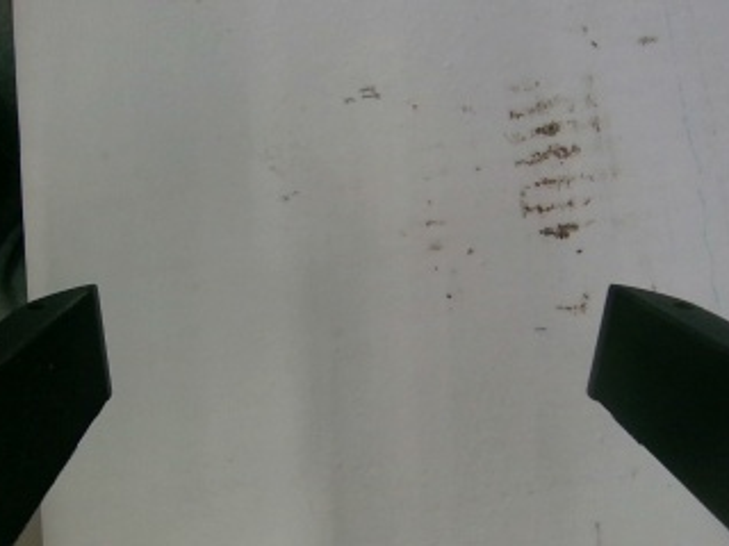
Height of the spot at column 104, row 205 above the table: 0.0 inches
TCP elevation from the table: 4.1 inches
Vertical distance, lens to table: 8.5 inches
